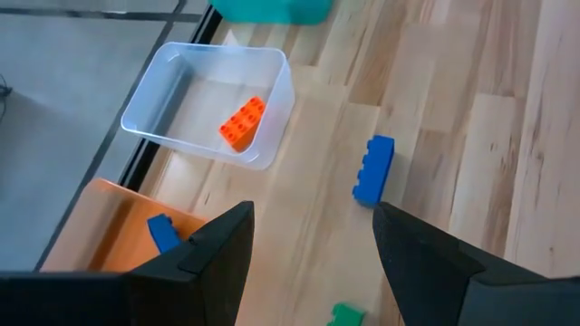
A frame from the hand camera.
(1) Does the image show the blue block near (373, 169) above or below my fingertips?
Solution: above
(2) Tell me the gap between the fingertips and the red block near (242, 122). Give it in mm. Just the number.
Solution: 257
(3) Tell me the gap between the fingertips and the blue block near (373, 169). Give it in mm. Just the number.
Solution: 175
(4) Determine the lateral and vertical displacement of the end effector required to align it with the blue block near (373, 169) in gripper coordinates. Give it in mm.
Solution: 65 to the right, 41 down
